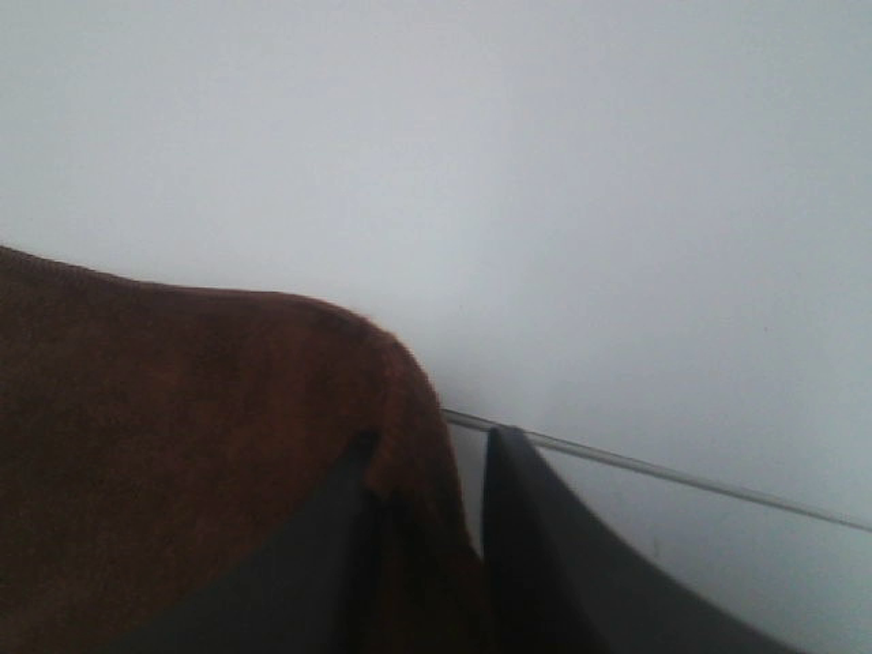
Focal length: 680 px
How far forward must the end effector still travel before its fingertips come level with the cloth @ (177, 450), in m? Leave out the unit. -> 0.069
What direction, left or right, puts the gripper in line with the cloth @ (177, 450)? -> left
